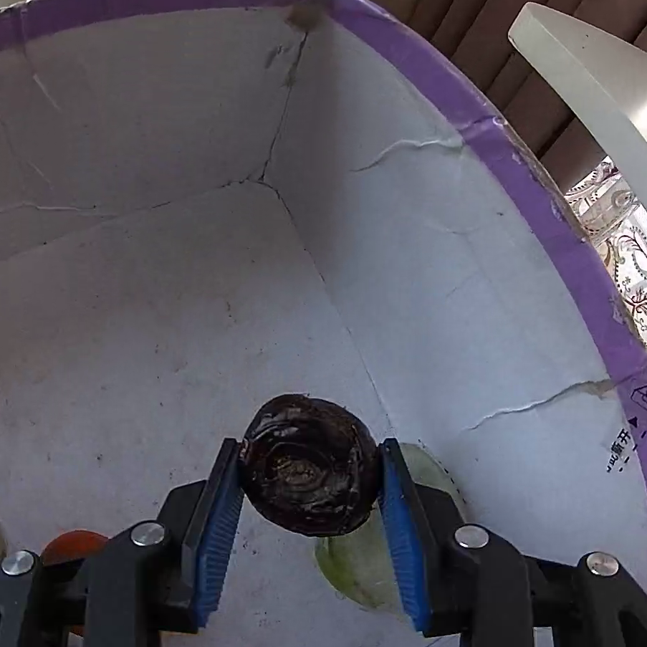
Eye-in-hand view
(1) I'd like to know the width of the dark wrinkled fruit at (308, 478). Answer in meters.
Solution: 0.039 m.
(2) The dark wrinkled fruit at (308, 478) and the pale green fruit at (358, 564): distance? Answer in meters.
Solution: 0.046 m.
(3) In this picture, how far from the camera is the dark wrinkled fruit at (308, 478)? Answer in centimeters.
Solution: 11.1 cm.
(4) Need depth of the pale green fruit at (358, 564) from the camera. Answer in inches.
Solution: 5.2 in.
